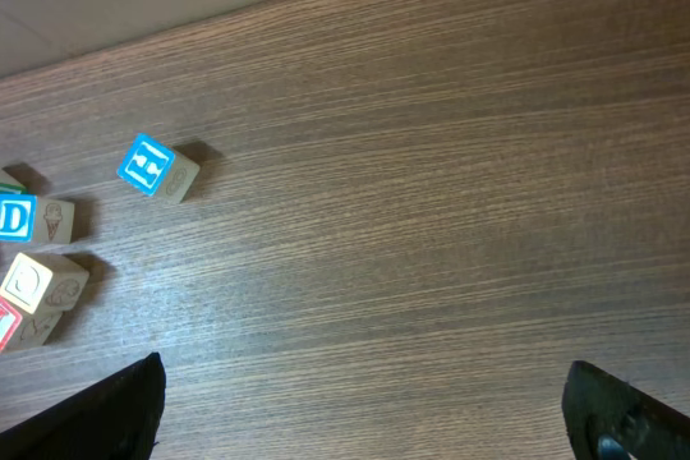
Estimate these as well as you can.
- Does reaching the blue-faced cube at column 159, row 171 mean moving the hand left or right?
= left
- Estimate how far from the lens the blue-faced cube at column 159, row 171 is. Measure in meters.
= 0.250
